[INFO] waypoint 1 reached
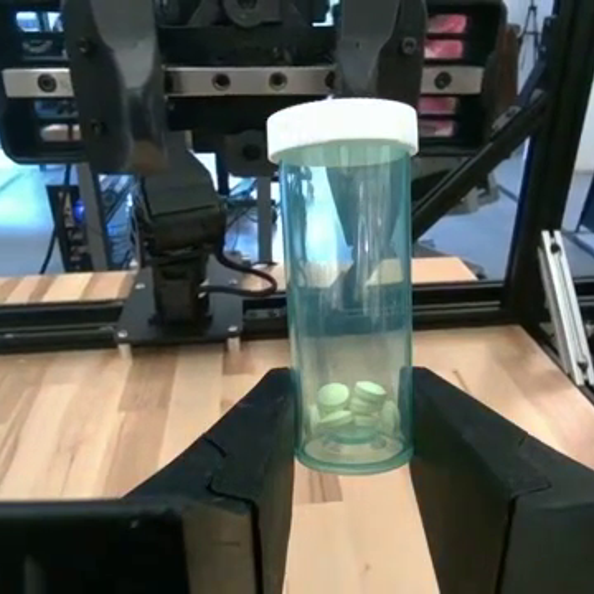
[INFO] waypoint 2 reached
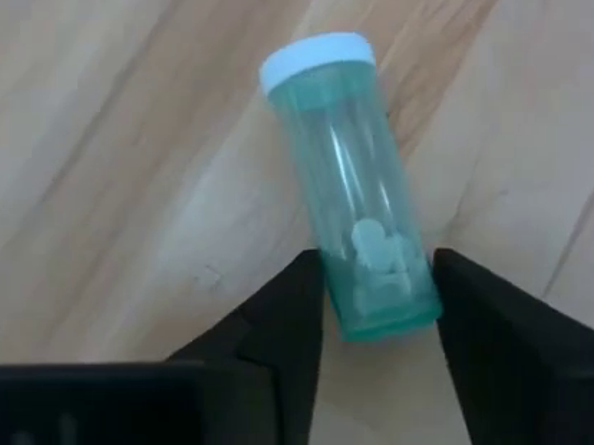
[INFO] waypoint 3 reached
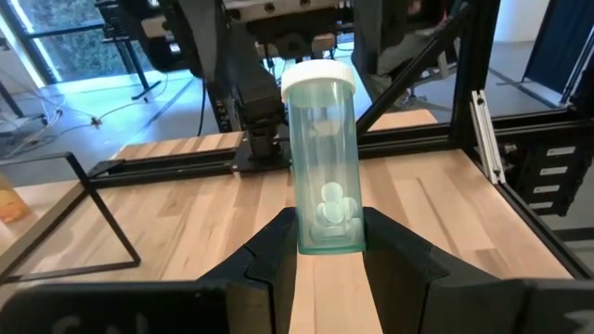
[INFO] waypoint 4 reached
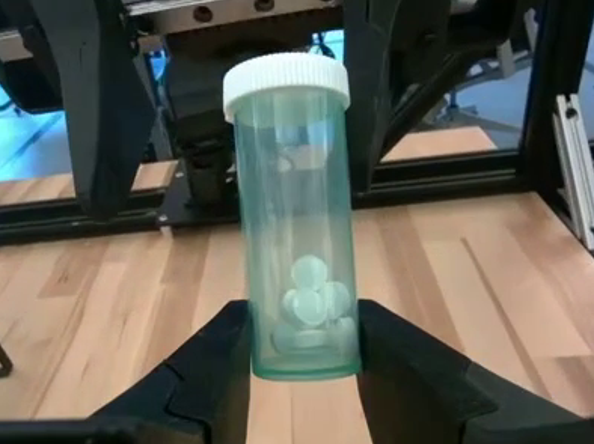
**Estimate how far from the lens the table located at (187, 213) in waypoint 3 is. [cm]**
50.0 centimetres

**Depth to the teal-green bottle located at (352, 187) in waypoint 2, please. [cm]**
9.9 centimetres

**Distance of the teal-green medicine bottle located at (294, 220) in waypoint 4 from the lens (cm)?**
10.1 centimetres

